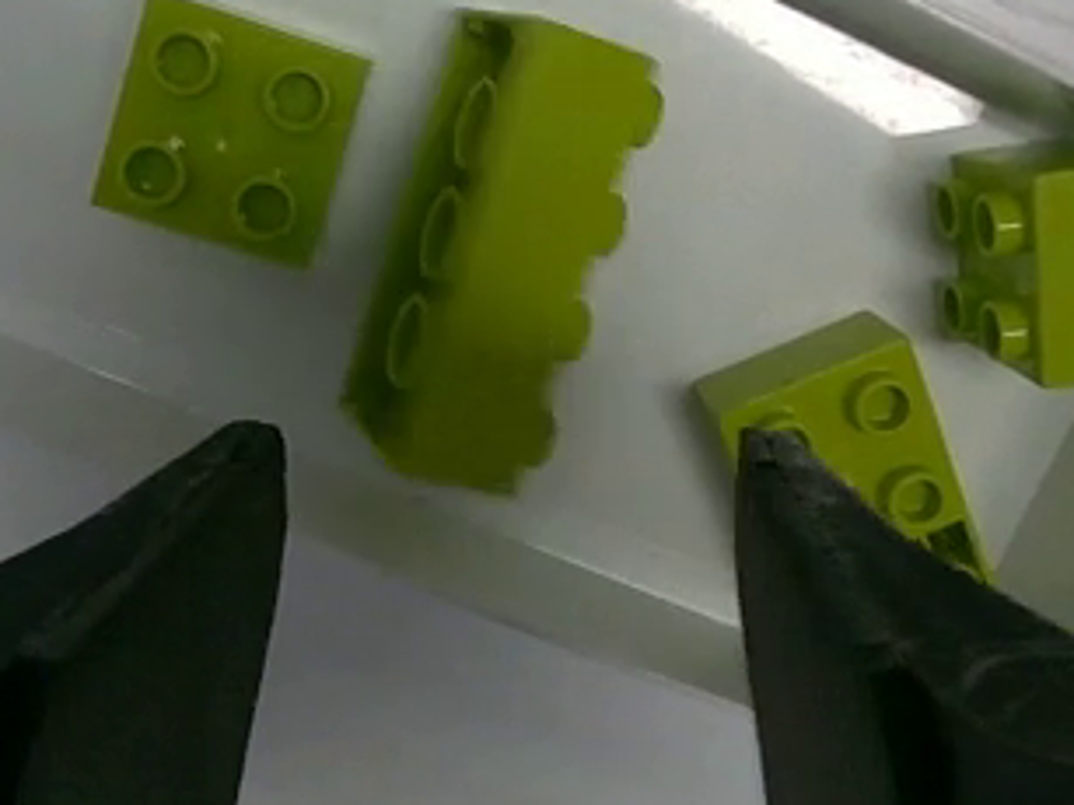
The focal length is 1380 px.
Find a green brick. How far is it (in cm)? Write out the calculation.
Location: (236, 113)
Endpoints: (120, 97), (342, 162)
Span in pixels = √((342 − 120)² + (162 − 97)²) = 231 px
Physical span ≈ 3.1 cm
Depth = focal length × physical span ÷ span in pixels = 1380 × 3.1 ÷ 231 = 18.5 cm
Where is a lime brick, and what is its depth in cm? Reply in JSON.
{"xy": [1058, 292], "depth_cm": 19.5}
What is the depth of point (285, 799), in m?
0.233
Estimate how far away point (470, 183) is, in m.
0.198
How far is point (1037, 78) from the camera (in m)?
0.218
